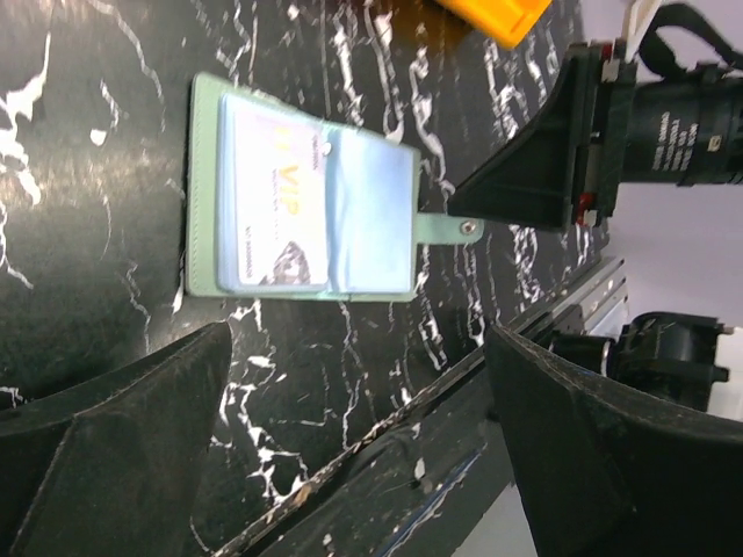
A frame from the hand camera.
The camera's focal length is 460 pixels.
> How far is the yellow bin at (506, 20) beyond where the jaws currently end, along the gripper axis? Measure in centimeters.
Roughly 30.9 cm ahead of the tips.
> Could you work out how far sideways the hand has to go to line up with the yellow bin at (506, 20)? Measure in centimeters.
About 11.5 cm right.
